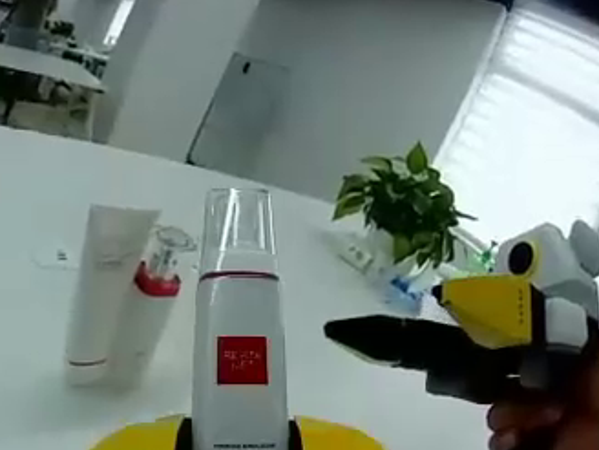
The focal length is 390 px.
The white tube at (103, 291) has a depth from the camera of 26.9 centimeters.
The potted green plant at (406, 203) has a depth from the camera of 97.1 centimeters.
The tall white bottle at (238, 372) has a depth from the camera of 10.3 centimeters.
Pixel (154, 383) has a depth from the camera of 35.5 centimeters.
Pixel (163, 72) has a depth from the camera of 245.6 centimeters.
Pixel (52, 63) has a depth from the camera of 214.0 centimeters.
